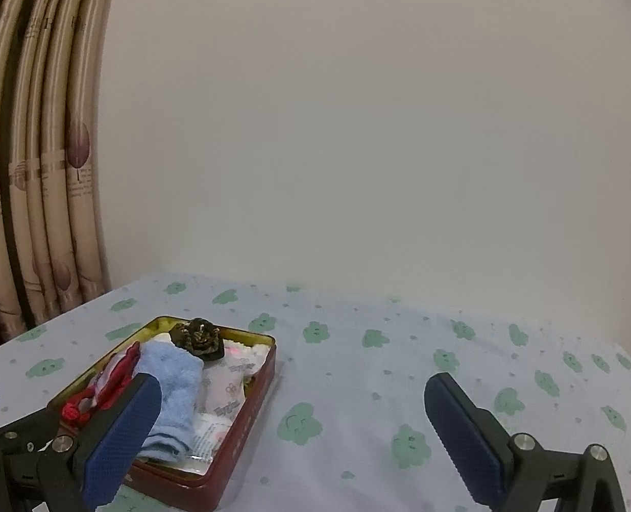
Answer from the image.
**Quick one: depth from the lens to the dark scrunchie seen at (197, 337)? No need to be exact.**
Depth: 31 centimeters.

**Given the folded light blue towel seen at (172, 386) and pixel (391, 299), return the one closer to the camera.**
Should be the folded light blue towel seen at (172, 386).

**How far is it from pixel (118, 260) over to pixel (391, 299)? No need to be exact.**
They're about 76 centimeters apart.

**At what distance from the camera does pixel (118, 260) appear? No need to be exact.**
The depth is 80 centimeters.

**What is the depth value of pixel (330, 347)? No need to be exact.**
About 47 centimeters.

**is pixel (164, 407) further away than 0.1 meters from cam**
yes

